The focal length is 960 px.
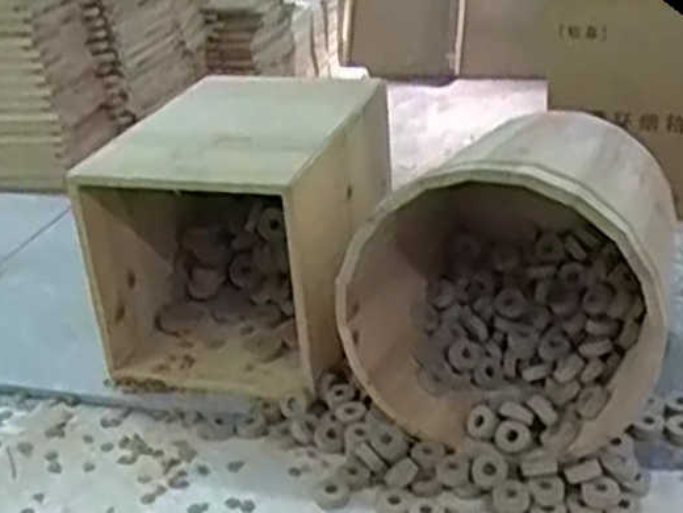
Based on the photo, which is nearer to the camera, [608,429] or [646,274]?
[646,274]

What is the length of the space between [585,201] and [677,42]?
164.7cm

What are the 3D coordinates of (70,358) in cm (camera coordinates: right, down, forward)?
(-26.6, 10.0, 93.4)

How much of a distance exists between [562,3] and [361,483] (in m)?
1.60

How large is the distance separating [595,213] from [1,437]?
519 mm

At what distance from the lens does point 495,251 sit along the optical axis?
0.83m

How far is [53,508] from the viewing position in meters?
0.72

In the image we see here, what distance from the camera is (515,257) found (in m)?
0.83

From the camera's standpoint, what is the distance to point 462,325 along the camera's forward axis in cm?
79.9

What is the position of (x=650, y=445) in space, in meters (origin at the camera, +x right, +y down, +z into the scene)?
(0.231, 0.141, 0.718)

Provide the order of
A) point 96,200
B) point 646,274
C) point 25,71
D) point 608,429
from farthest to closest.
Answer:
point 25,71
point 96,200
point 608,429
point 646,274

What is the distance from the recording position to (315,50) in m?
2.63

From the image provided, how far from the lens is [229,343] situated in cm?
86.4

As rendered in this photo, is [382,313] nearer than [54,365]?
Yes

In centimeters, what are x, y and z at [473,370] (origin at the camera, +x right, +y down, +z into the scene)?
(10.6, 9.1, 77.2)

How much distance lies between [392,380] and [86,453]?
0.26 metres

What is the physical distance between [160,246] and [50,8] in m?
0.56

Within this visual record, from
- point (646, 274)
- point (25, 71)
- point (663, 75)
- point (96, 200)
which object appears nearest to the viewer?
point (646, 274)

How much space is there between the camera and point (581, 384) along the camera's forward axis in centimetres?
71.7

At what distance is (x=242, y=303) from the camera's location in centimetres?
93.5

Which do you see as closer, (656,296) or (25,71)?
(656,296)

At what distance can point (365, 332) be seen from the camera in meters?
0.73

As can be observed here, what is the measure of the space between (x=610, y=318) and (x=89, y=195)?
428 millimetres
